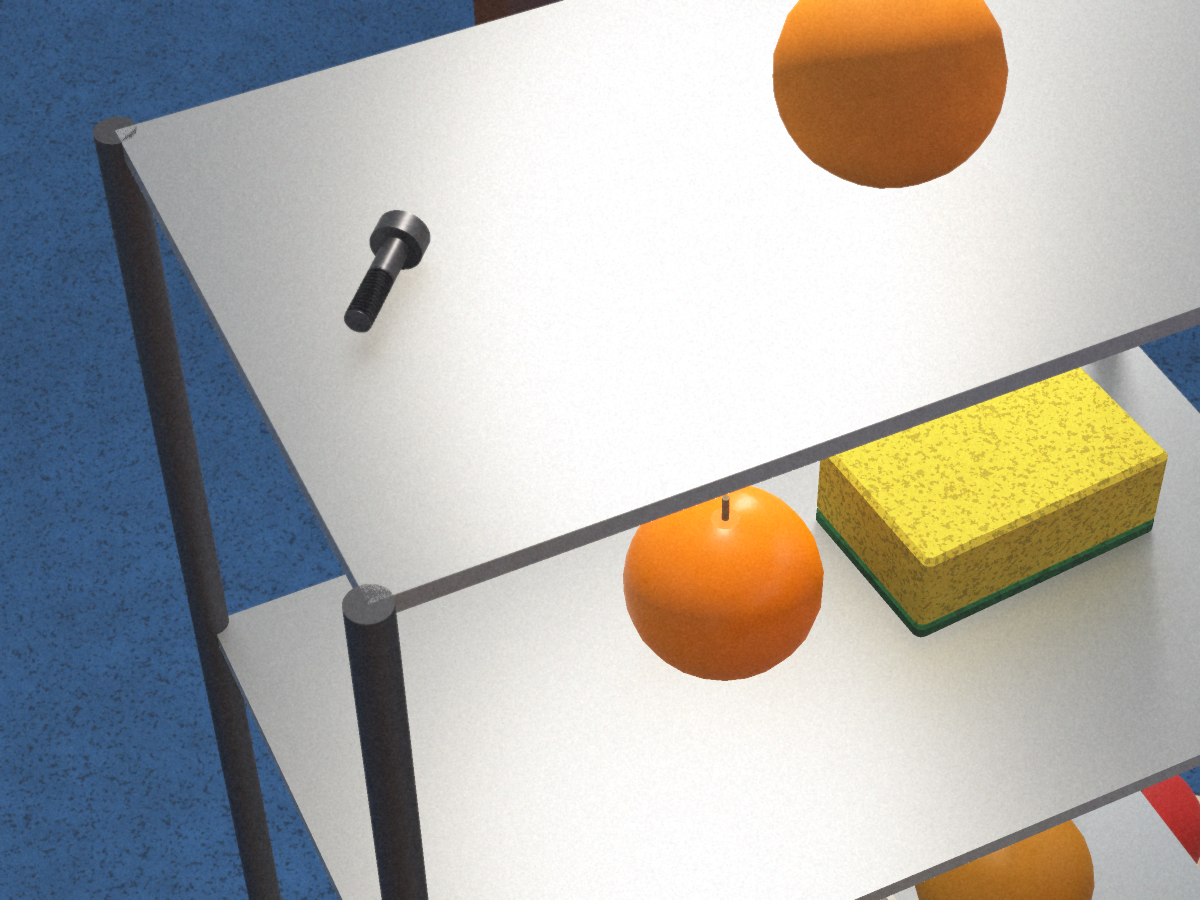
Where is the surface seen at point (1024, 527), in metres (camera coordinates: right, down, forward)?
(0.147, 0.027, 0.862)

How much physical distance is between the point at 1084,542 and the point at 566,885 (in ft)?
0.751

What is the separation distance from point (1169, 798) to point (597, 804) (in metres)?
0.556

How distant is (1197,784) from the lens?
8.114 ft

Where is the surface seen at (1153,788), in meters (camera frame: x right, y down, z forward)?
(0.288, 0.176, 1.297)

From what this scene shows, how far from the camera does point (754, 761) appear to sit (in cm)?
84.0

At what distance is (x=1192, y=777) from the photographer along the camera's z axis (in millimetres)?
2479

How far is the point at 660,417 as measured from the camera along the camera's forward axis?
0.641 m

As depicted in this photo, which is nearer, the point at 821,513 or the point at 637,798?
the point at 637,798

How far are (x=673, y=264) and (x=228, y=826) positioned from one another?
73.29 inches

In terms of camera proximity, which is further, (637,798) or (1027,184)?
(637,798)

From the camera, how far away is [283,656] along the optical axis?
87.5cm

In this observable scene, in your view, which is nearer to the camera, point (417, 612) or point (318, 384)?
point (318, 384)

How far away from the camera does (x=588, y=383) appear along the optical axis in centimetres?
65.0

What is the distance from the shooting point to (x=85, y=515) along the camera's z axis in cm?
274.6

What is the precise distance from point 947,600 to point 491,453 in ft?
0.926

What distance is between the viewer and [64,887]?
2407 mm

